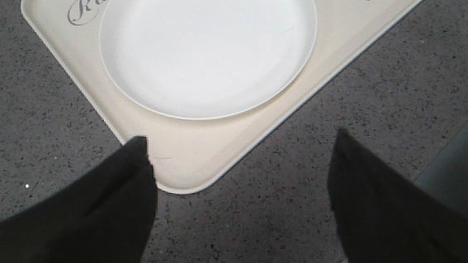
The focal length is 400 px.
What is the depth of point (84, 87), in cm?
33.0
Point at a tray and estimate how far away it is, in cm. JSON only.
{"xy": [192, 152], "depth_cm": 30.3}
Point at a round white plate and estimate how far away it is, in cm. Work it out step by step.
Position in the image: (209, 29)
Edge pixels: (100, 31), (316, 31)
Apparent size = 316 - 100 = 216 px
True size ≈ 18.3 cm
Distance = focal length × true size / apparent size = 400 × 18.3 / 216 = 33.9 cm
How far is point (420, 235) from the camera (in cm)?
7.2
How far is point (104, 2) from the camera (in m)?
0.385
